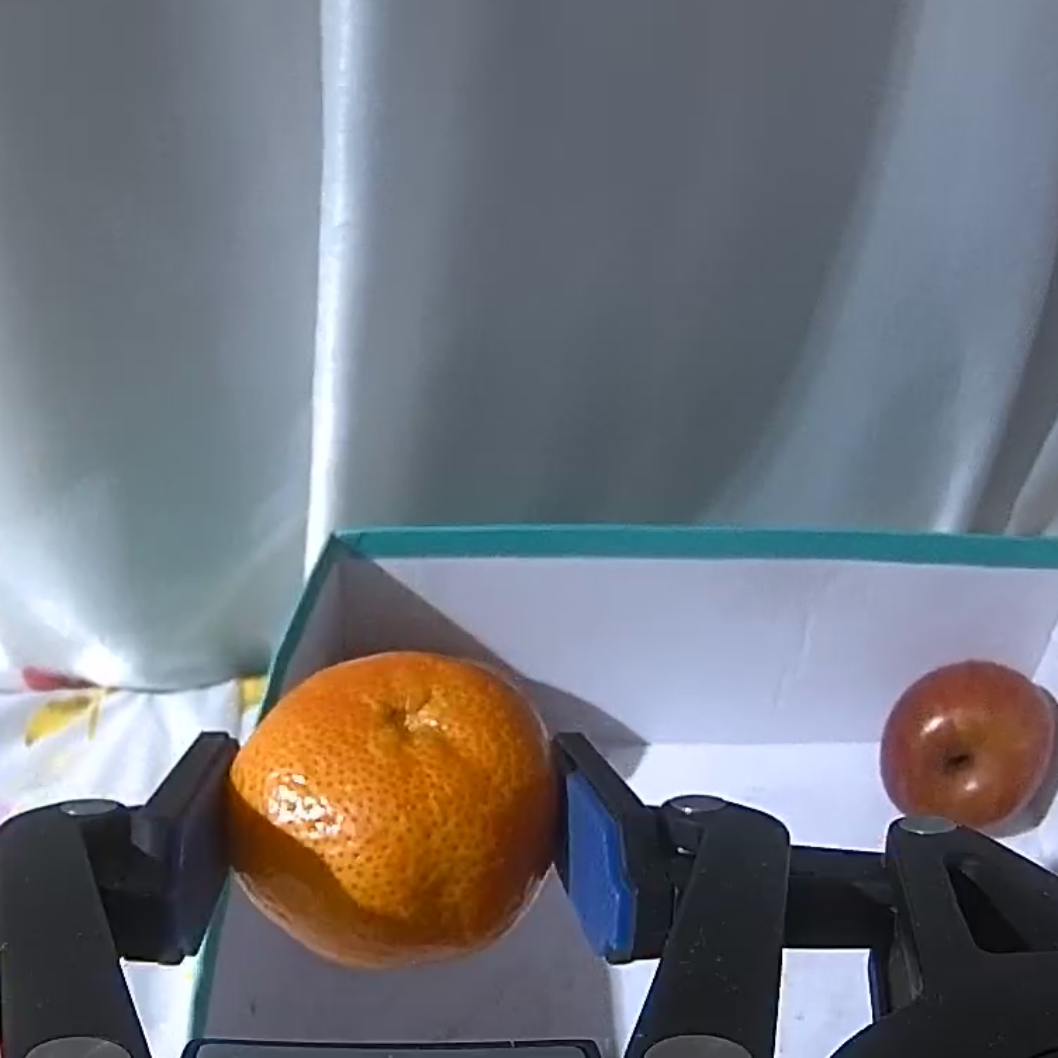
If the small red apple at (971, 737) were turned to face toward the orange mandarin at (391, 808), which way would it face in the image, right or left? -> left
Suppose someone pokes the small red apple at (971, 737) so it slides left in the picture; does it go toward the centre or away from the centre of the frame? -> toward the centre
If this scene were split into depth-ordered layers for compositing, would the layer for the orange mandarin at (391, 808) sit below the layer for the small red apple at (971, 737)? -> no
